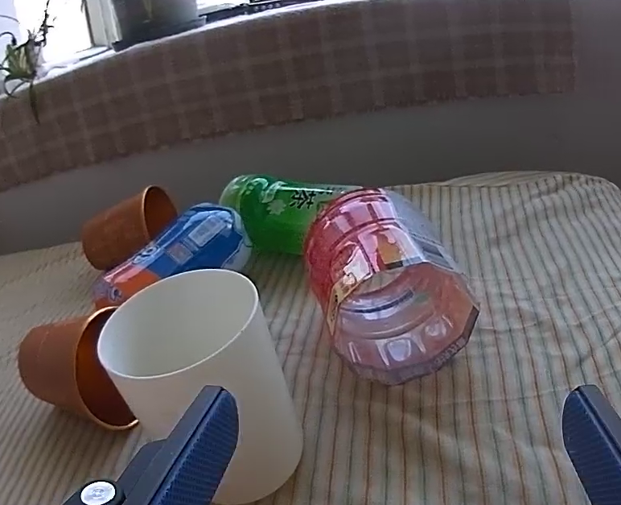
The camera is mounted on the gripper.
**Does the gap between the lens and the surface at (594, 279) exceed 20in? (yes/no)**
no

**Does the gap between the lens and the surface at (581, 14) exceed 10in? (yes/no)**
yes

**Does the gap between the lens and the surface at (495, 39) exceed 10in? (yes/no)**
yes

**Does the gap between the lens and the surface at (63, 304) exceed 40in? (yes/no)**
no

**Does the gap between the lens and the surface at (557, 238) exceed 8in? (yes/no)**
yes

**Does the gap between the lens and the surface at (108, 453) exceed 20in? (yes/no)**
no

